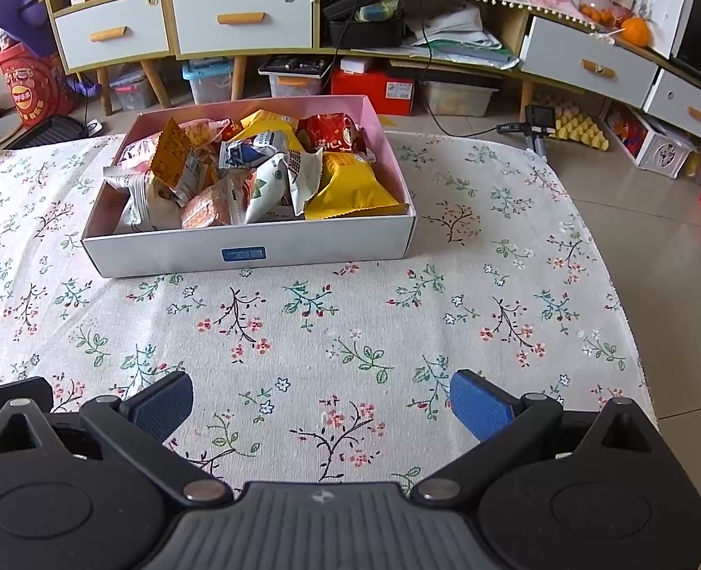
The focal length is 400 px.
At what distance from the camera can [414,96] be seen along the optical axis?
103.2cm

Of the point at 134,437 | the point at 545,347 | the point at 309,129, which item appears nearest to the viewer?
the point at 134,437

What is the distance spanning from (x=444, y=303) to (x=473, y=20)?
0.931 meters

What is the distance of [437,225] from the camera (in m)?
0.332

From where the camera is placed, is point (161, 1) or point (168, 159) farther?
point (161, 1)

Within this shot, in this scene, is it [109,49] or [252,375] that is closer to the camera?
[252,375]

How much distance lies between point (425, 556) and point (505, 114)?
1.260 meters

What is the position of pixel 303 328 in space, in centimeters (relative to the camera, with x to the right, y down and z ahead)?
(-3.1, 2.9, 26.2)

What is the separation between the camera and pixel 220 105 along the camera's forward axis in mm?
361

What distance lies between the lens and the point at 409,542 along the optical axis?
0.045 meters

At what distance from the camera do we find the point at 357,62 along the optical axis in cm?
92.4

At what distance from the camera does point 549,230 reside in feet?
1.126

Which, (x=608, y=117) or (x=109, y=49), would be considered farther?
(x=608, y=117)

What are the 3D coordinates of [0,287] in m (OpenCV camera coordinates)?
(-0.320, 0.004, 0.260)

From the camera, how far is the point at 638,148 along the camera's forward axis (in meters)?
1.025

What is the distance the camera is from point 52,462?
4.9 centimetres

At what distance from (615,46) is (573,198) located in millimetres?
467

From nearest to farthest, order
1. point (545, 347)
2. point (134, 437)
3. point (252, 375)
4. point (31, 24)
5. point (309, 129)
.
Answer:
point (134, 437), point (252, 375), point (545, 347), point (309, 129), point (31, 24)

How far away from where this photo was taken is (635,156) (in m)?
1.046

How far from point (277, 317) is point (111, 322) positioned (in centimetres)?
12.6

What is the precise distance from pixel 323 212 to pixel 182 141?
119 millimetres

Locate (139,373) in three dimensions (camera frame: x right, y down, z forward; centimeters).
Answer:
(-13.7, 5.9, 23.0)

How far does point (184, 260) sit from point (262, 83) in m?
0.965
